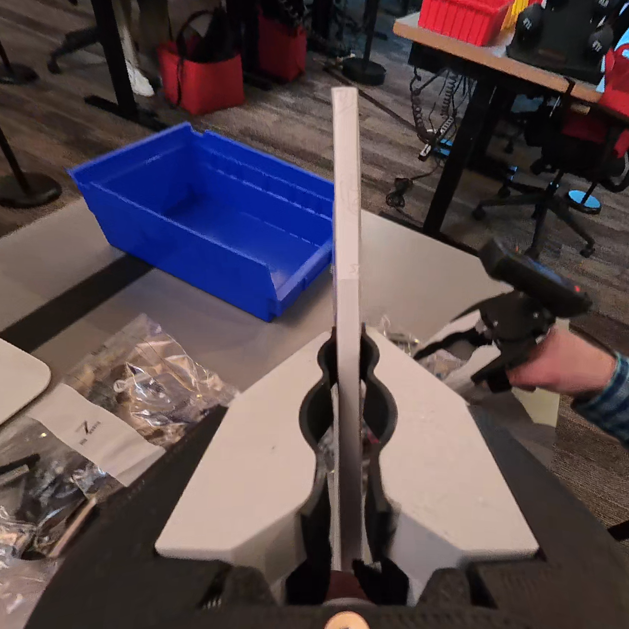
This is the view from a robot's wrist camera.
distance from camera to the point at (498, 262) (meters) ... 0.35
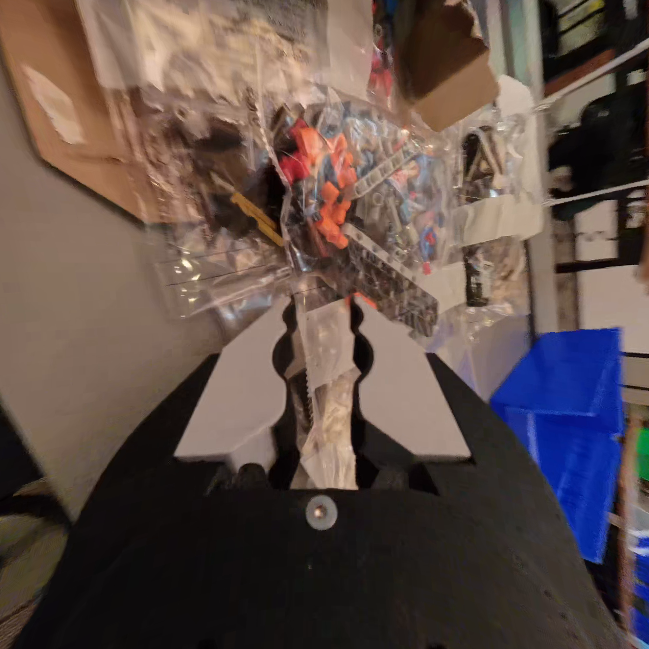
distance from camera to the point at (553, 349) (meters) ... 0.45
